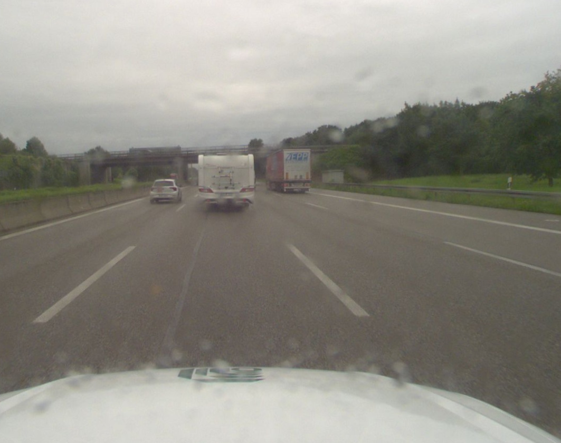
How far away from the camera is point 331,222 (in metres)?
17.1

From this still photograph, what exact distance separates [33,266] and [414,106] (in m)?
77.8

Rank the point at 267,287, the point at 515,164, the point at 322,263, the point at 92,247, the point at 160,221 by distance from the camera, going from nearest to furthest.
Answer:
the point at 267,287, the point at 322,263, the point at 92,247, the point at 160,221, the point at 515,164

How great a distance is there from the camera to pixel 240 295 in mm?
6663

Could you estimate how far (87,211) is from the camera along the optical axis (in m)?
23.2

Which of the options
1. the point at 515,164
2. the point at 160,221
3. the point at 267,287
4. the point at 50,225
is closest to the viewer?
the point at 267,287

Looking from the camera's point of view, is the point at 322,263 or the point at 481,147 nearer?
the point at 322,263

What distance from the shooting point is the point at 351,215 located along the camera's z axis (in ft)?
65.8

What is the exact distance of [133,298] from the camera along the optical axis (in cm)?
642

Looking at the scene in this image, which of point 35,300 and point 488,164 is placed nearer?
point 35,300

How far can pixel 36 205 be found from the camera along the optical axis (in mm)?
16981

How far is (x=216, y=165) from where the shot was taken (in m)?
21.0

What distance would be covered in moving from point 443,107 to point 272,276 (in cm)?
8002

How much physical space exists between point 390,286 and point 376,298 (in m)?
0.79

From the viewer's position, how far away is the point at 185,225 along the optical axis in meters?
15.9

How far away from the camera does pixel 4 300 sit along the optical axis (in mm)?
6126

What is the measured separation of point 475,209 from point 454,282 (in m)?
17.1

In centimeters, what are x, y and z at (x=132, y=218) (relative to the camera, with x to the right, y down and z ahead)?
(-584, -14, 1938)

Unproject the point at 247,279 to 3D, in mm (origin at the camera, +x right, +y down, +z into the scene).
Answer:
(-537, 822, 7636)

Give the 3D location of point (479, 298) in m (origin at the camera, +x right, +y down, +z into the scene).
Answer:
(2.36, 0.90, 6.75)

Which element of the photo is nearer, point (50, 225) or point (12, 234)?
point (12, 234)

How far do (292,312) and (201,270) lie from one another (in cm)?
292

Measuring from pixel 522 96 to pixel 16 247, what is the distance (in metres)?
37.8
